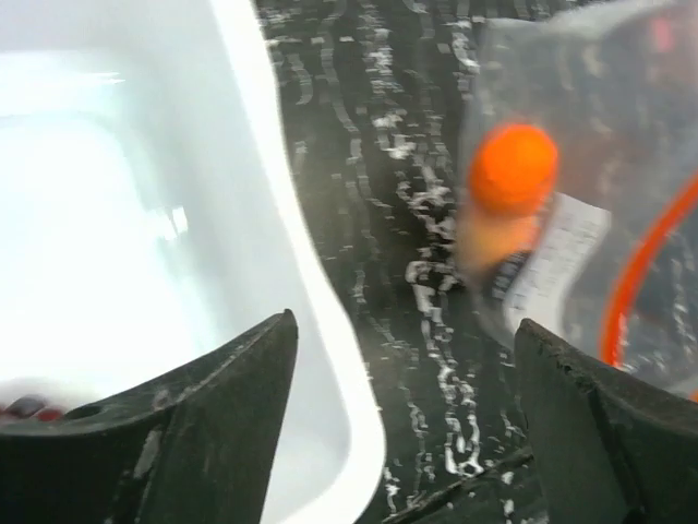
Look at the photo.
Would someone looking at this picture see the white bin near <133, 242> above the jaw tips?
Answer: Yes.
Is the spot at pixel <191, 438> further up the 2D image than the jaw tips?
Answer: No.
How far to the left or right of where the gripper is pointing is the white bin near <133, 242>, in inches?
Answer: 7.2 inches to the left.
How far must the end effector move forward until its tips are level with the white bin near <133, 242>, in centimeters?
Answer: 12.8 centimeters.
